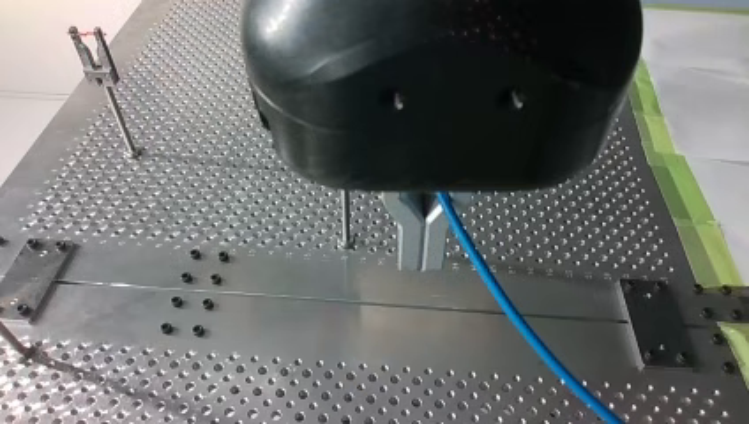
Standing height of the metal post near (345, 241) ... 5.2 centimeters
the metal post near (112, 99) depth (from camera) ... 61.3 centimeters
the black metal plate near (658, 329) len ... 9.6 centimeters
